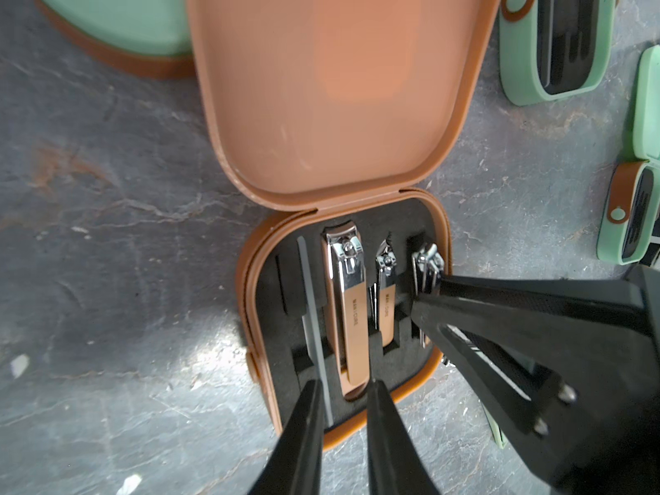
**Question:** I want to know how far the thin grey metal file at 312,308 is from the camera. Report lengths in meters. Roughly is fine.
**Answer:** 0.12

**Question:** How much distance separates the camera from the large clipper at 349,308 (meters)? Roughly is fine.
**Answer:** 0.12

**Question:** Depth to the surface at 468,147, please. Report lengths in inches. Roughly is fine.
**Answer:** 7

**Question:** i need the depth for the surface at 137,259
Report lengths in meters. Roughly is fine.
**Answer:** 0.10

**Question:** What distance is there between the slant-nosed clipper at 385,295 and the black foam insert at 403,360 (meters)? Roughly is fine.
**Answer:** 0.04

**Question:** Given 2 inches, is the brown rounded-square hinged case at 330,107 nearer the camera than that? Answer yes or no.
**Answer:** no

